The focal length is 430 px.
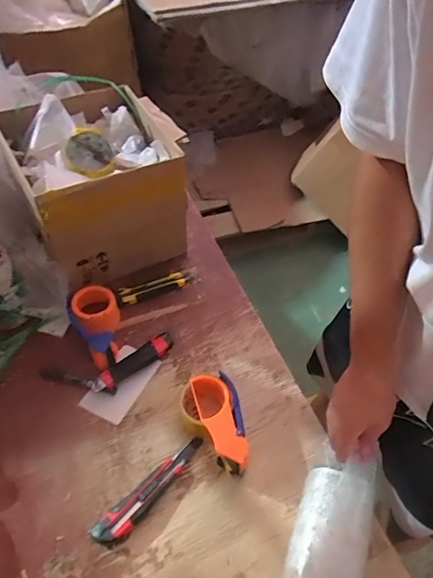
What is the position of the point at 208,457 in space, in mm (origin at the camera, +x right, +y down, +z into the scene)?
(-11, 258, 646)

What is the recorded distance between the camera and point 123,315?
2.660 ft

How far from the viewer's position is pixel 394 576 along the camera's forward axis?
1.764ft

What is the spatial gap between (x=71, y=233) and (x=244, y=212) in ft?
4.65

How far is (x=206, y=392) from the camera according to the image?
25.95 inches

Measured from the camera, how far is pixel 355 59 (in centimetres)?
40.3

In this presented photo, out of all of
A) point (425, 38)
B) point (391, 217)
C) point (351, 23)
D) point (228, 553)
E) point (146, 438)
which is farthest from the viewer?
point (146, 438)

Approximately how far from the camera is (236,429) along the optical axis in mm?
612

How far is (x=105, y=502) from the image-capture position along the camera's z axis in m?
0.60

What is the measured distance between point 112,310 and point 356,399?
455 mm

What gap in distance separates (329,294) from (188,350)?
1.16 m

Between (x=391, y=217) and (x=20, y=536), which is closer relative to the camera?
(x=391, y=217)

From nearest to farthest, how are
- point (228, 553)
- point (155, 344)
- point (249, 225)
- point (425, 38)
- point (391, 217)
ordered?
point (425, 38), point (391, 217), point (228, 553), point (155, 344), point (249, 225)

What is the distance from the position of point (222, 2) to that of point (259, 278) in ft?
3.81

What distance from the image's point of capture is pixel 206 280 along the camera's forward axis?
88.9 centimetres

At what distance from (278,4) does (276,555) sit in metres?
2.00

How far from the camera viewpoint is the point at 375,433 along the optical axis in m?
0.51

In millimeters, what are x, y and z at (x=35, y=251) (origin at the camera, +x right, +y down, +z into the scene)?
(-342, -68, 848)

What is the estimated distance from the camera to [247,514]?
59.1cm

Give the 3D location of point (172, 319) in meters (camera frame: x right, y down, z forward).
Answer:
(-0.082, 0.059, 0.814)

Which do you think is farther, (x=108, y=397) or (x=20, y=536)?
(x=108, y=397)

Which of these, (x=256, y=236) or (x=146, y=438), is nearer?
(x=146, y=438)

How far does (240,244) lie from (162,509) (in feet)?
4.57
